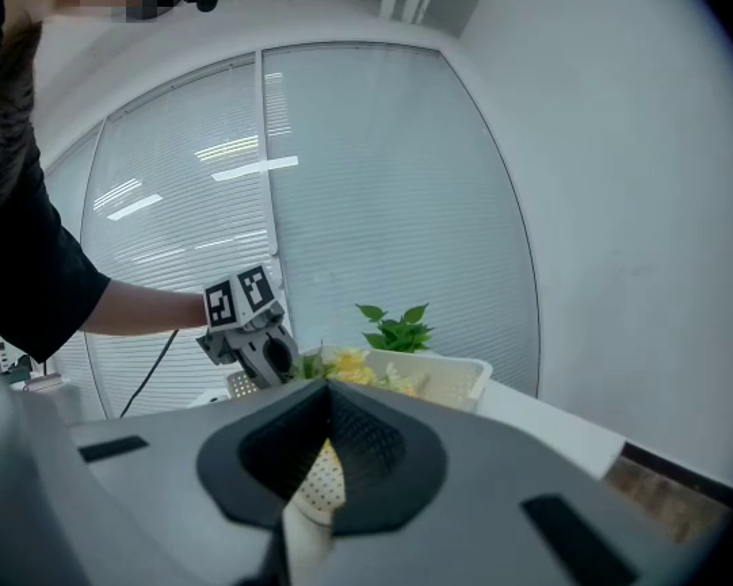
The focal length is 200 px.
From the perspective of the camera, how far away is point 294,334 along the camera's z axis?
63.9cm

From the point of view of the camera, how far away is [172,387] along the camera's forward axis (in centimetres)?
54.8

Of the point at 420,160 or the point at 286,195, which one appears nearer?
the point at 286,195

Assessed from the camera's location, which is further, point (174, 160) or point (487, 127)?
point (487, 127)

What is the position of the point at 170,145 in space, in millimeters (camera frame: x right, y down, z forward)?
(-852, -662, 527)

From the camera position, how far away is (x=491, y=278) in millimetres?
777

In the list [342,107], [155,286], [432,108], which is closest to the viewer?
[155,286]

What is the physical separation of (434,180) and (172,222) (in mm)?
1038

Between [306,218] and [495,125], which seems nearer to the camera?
[306,218]

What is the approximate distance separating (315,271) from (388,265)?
24.8cm

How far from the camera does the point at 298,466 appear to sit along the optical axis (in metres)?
0.07

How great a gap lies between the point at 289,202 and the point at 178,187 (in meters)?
0.49

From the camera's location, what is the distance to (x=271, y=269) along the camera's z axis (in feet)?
2.03

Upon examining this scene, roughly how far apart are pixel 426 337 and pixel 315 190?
59.2 cm

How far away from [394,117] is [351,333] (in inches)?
35.66

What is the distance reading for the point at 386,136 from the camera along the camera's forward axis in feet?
2.31

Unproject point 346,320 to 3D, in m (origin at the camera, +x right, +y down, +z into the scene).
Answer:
(-0.066, 0.090, 0.672)

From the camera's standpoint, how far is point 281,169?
63.0 cm

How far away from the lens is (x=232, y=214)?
1.957ft

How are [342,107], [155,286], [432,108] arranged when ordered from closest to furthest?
[155,286]
[342,107]
[432,108]

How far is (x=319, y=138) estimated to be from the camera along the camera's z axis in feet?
2.15

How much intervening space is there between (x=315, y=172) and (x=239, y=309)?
2.114ft

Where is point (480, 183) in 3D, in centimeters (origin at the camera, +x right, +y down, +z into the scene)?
(50.3, -46.2, 77.7)
